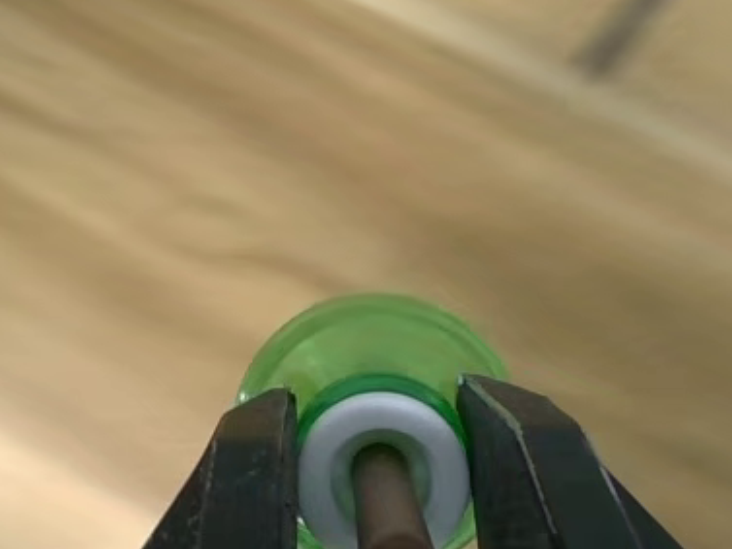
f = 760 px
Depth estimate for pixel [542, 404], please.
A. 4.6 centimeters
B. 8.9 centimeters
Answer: B
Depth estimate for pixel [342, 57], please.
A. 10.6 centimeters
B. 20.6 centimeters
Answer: B
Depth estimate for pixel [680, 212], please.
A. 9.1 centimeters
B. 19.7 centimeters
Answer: B
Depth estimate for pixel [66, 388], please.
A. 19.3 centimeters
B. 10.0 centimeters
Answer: A
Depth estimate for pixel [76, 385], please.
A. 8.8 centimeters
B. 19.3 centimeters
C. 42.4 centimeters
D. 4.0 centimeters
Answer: B
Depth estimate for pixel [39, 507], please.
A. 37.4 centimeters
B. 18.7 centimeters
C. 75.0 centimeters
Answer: B
